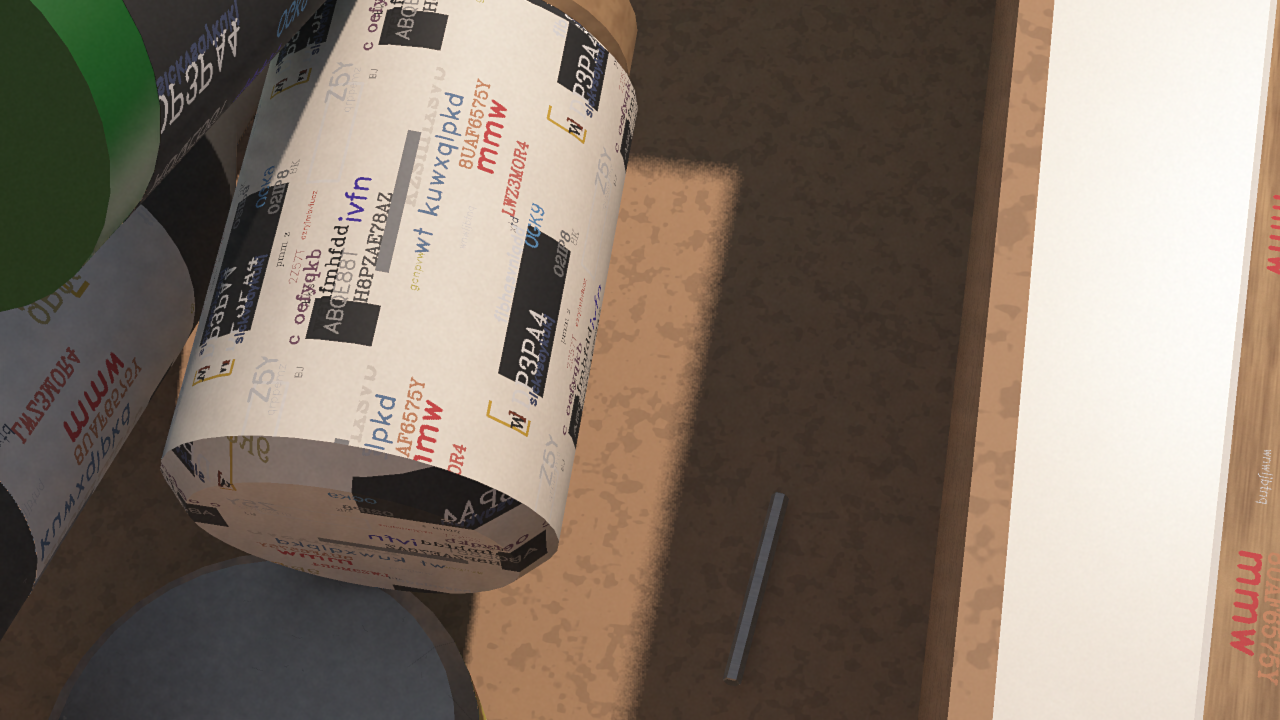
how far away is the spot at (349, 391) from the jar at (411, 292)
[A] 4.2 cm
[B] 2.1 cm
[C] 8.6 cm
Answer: B
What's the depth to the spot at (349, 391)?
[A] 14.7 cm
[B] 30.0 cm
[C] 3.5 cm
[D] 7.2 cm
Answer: B
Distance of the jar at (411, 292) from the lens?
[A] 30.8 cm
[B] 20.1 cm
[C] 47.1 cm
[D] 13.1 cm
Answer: A
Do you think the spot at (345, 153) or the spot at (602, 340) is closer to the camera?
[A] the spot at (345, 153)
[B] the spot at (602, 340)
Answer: A
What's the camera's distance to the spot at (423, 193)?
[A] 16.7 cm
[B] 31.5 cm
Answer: B
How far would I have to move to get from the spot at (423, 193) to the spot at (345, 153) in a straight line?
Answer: 1.6 cm
